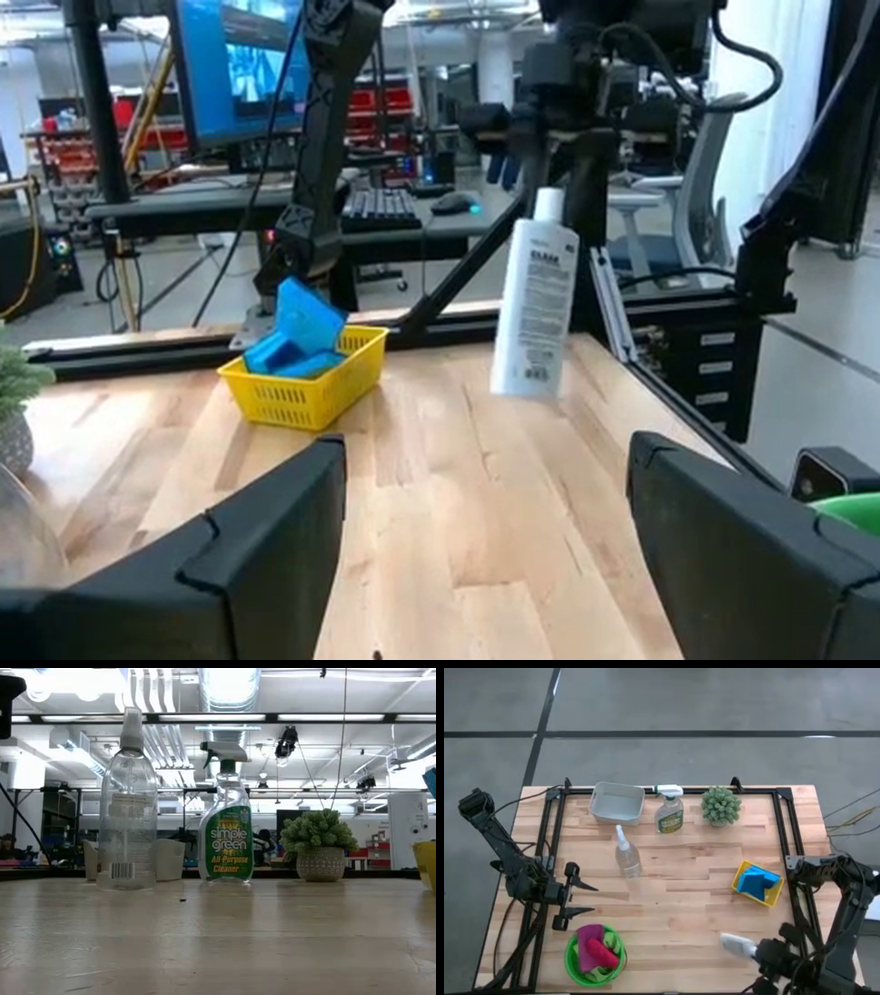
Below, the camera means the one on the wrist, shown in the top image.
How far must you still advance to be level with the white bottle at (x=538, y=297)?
The white bottle at (x=538, y=297): 403 millimeters.

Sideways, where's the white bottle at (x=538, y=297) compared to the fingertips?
I'd say 75 millimeters to the right.

